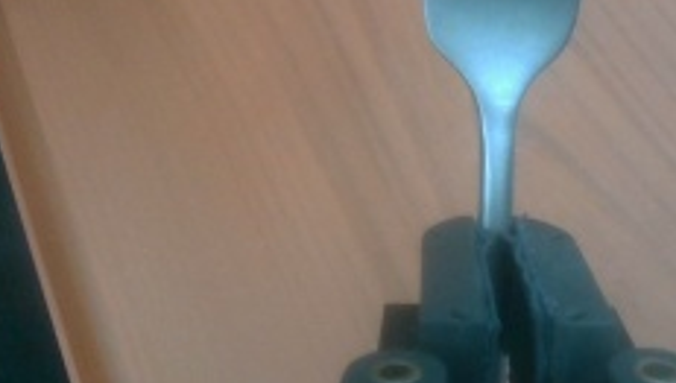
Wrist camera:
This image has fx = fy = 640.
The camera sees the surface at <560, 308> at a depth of 0.07 meters.
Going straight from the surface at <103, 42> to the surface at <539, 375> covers 0.22 meters.
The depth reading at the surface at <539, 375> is 0.07 meters.
